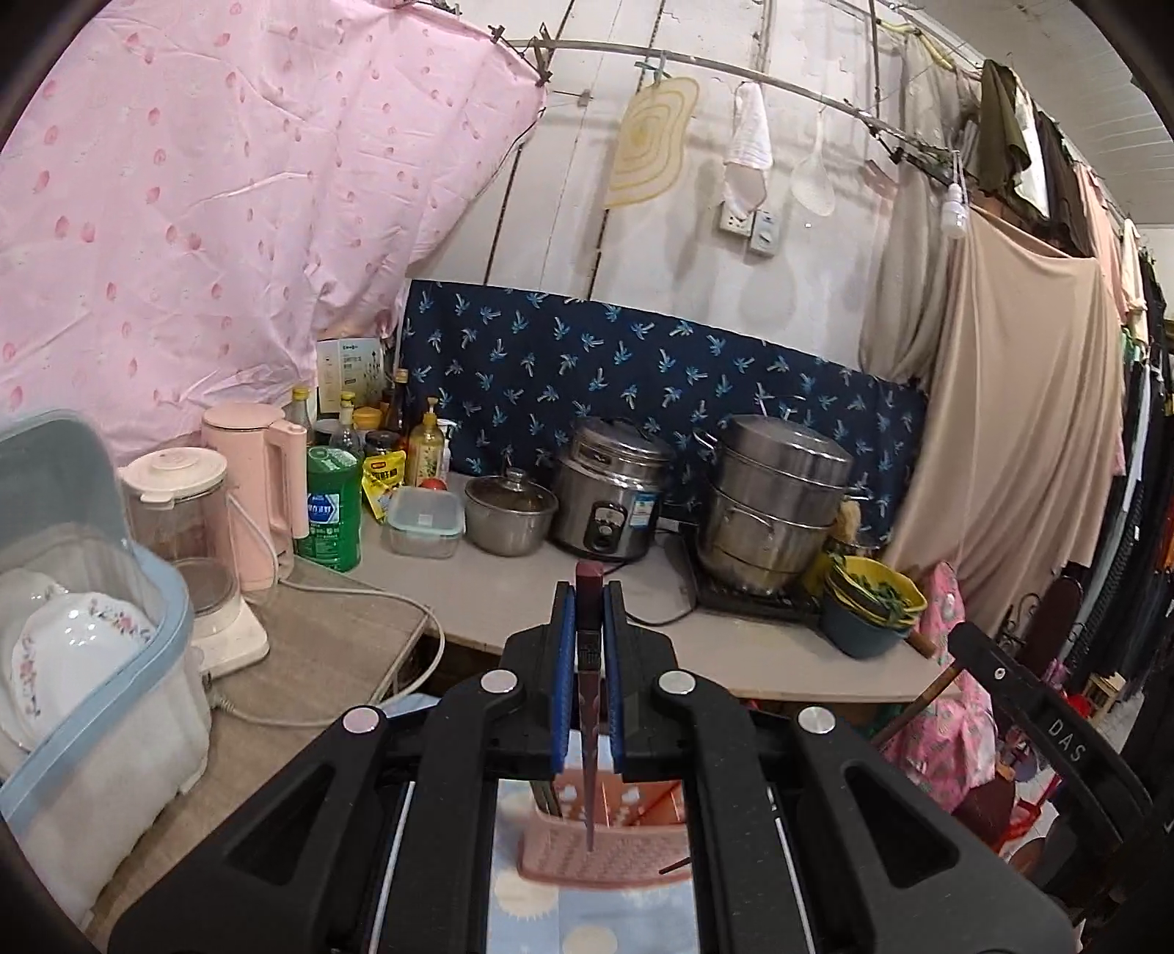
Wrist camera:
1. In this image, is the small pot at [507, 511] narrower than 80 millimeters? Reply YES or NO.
NO
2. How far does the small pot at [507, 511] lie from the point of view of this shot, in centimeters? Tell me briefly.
The distance from the camera to the small pot at [507, 511] is 83.5 centimeters.
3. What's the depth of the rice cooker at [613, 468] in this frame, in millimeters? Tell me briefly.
Looking through the camera, the rice cooker at [613, 468] is about 873 millimeters away.
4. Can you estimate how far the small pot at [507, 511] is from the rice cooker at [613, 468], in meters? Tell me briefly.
The rice cooker at [613, 468] and the small pot at [507, 511] are 0.220 meters apart.
